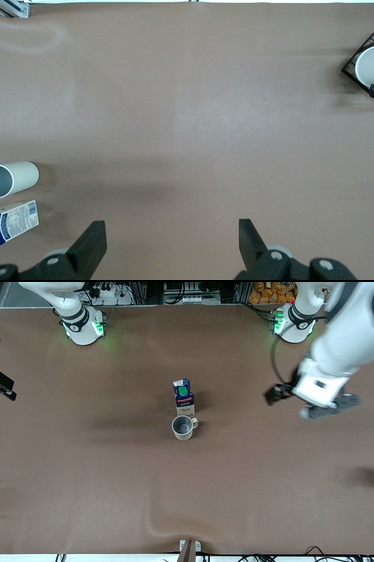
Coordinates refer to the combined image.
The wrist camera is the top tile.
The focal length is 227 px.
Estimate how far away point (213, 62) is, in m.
0.603
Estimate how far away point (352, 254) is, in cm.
61.0
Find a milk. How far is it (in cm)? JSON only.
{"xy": [17, 219], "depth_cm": 56.2}
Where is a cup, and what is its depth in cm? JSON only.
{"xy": [17, 177], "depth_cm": 55.1}
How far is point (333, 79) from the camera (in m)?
0.595
